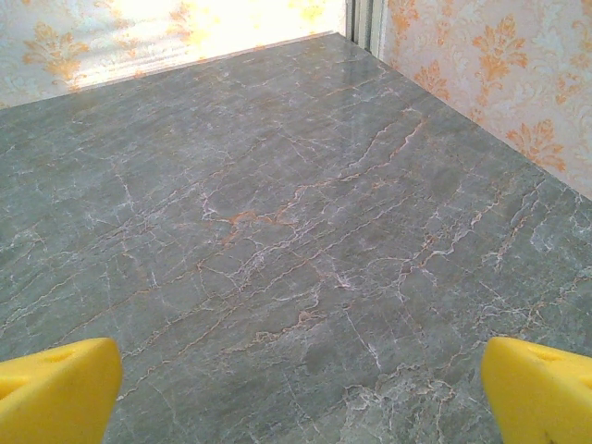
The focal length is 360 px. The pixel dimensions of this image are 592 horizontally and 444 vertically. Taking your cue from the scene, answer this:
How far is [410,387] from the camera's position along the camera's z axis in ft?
0.509

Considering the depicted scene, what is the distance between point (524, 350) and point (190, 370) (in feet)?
0.454

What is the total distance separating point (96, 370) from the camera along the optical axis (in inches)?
3.31

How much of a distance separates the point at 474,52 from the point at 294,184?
0.736ft

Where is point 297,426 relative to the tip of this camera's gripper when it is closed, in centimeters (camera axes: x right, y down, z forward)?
(-0.1, 5.0, 5.4)

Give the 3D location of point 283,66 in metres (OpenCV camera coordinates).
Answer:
(-0.018, -0.165, 0.390)

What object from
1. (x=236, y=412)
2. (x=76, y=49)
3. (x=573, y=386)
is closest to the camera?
(x=573, y=386)

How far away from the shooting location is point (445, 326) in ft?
0.568

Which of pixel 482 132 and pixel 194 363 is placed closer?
pixel 194 363

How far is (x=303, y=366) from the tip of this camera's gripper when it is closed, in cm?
7.8

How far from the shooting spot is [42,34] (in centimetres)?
34.9

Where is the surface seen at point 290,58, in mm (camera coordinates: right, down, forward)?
(-10, -178, 400)

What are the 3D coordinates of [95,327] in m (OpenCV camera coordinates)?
(-0.105, 0.056, 0.184)

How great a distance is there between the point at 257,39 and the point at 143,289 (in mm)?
347

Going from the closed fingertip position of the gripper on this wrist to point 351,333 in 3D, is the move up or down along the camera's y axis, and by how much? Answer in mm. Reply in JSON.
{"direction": "down", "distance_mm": 20}

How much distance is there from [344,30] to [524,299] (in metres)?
0.405

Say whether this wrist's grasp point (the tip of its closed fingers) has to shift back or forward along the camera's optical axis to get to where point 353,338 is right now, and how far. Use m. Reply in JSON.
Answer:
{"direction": "forward", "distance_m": 0.079}

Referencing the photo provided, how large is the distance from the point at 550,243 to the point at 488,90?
7.20 inches

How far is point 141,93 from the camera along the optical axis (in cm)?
36.5

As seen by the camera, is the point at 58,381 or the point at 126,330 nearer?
the point at 58,381

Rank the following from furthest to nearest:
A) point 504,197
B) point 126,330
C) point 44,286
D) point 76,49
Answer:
point 76,49 → point 504,197 → point 44,286 → point 126,330

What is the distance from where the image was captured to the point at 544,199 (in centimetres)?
22.8

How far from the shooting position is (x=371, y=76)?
36.0 cm

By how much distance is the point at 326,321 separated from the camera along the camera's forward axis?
17.9cm

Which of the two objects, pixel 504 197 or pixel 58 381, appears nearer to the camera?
pixel 58 381

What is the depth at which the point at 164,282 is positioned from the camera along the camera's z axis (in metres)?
0.201

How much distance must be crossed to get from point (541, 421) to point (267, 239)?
164 mm
